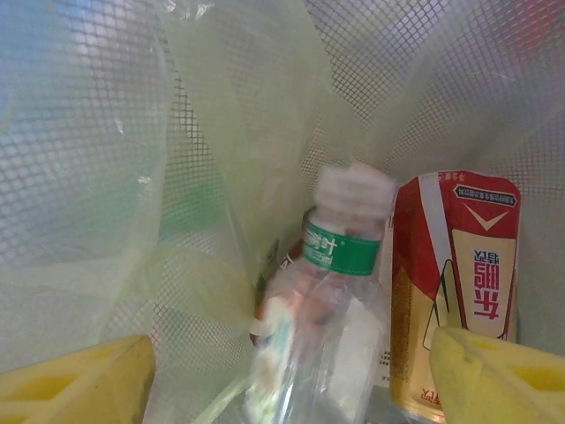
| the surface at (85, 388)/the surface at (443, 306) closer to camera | surface at (85, 388) |
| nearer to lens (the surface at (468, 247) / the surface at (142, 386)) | surface at (142, 386) |
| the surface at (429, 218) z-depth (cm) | 20.2 |
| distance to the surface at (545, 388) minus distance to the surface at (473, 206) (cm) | -12.7 |
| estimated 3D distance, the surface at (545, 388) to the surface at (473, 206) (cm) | 14.4 |
